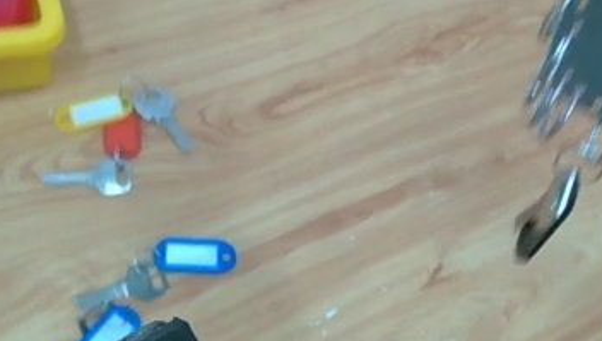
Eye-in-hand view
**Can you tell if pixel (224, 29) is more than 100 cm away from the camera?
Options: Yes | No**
No

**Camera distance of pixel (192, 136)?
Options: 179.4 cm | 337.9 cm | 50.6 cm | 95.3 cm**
50.6 cm

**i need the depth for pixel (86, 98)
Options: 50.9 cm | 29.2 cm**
50.9 cm

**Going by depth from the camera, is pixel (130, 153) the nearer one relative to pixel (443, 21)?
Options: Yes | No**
Yes

